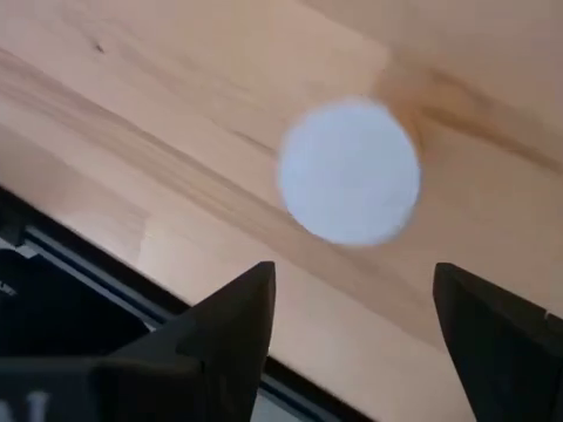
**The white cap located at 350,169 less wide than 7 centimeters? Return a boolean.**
True

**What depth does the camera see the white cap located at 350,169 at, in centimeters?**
11.5

